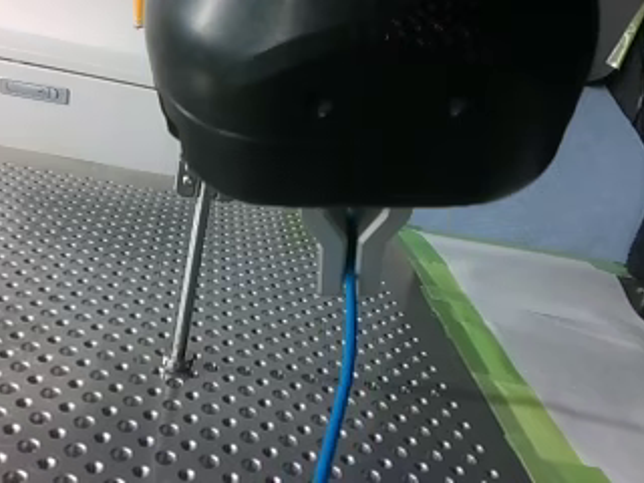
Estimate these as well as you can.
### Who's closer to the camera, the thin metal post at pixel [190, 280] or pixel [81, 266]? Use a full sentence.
Of the two, the thin metal post at pixel [190, 280] and pixel [81, 266], the one nearest the camera is the thin metal post at pixel [190, 280].

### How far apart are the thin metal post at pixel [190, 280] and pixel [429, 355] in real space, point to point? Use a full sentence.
The straight-line distance between the thin metal post at pixel [190, 280] and pixel [429, 355] is 0.191 m.

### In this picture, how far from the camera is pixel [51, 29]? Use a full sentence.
The distance between the lens and pixel [51, 29] is 1.271 m.

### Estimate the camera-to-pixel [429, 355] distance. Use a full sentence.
The distance from the camera to pixel [429, 355] is 0.435 m.

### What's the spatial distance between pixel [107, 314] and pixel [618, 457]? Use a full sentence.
The straight-line distance between pixel [107, 314] and pixel [618, 457] is 0.327 m.

